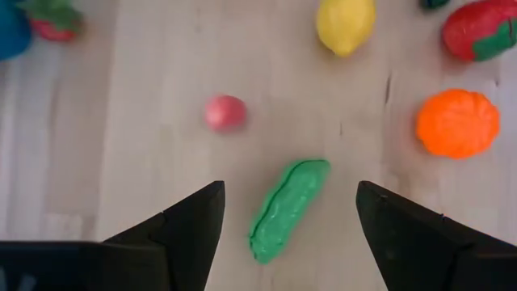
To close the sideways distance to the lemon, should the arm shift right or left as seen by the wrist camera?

right

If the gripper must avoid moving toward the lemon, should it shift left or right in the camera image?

left

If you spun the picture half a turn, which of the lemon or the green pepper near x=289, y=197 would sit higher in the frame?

the green pepper

